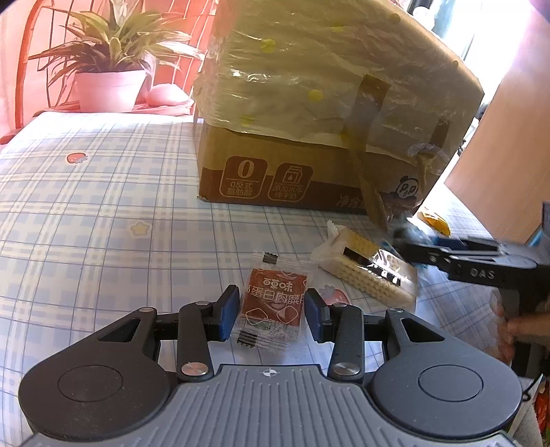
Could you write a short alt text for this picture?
A black game controller and small packets lie on a checked surface in front of a large brown object, with a potted plant behind.
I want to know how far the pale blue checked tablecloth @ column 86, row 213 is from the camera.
16.9 centimeters
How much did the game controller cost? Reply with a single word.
Unknown
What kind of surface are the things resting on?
They are resting on a pale surface with a grid of thin dark lines.
